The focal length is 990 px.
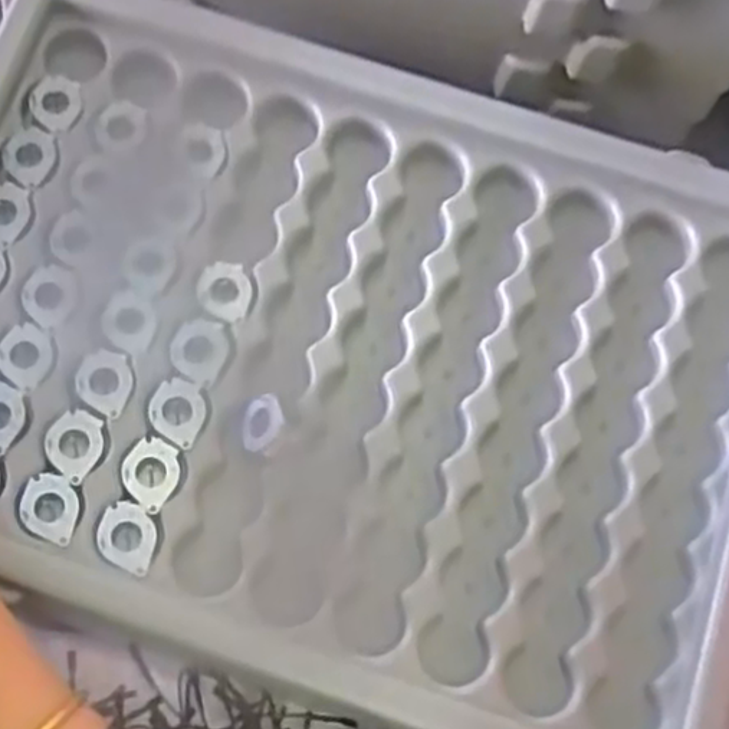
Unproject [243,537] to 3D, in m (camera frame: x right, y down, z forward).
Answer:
(-0.051, 0.073, 0.413)

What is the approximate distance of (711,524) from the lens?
0.438 meters

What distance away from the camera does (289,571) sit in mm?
407

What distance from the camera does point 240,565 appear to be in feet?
1.329

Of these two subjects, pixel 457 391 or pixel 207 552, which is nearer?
pixel 207 552

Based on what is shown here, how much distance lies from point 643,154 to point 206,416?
0.234 metres

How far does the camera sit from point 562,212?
19.40 inches

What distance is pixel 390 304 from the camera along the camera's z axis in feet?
1.526

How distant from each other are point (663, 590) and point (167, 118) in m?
0.311

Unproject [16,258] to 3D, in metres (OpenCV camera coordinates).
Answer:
(-0.159, -0.049, 0.443)

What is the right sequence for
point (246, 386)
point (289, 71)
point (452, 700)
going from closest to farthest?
1. point (452, 700)
2. point (246, 386)
3. point (289, 71)

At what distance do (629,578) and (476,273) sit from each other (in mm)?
154

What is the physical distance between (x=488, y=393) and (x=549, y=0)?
205mm

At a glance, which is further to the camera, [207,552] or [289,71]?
[289,71]

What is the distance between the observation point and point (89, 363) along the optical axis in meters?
0.424

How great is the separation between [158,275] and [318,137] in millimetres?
105

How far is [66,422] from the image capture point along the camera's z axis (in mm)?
412

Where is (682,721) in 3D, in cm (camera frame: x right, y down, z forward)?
(12.5, 14.2, 39.8)

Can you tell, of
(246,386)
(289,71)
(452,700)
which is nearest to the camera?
(452,700)

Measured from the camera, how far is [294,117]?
491mm

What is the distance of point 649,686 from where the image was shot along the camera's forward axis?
1.351 feet

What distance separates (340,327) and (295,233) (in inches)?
1.98

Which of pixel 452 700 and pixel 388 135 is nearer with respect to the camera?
pixel 452 700
